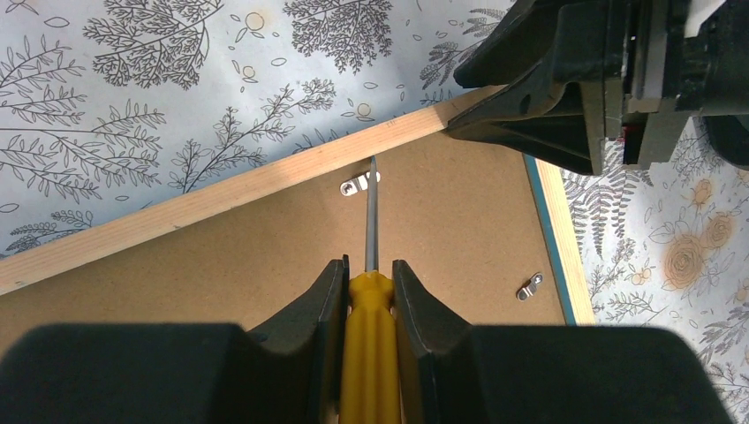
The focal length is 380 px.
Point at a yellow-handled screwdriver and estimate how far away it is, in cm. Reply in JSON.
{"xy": [375, 320], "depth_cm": 8.5}
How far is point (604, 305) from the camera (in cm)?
28.4
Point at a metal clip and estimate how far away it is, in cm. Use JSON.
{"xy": [526, 291], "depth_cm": 24.8}
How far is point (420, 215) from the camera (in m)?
0.224
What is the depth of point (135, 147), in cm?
18.9
